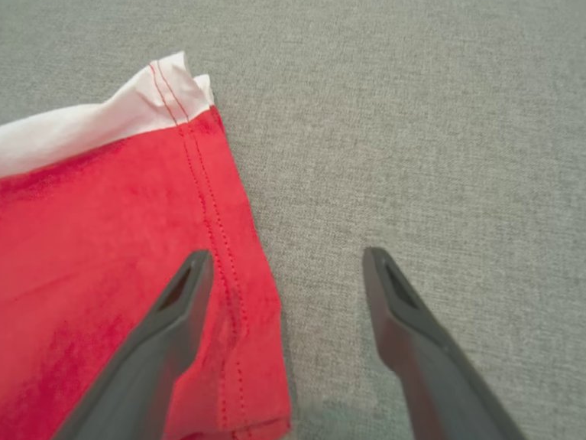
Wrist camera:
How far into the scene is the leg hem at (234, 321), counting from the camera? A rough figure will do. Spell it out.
One hundred twenty-seven millimetres.
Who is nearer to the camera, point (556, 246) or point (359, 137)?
Point (556, 246).
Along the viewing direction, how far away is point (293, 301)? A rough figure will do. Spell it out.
One hundred thirty-eight millimetres.
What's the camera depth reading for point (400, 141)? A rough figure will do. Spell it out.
One hundred sixty-nine millimetres.
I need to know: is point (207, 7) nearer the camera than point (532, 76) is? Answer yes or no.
No.
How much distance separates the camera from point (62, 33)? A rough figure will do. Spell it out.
Two hundred twenty-four millimetres.
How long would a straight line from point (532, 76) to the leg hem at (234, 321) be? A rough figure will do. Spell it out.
One hundred eighty-one millimetres.
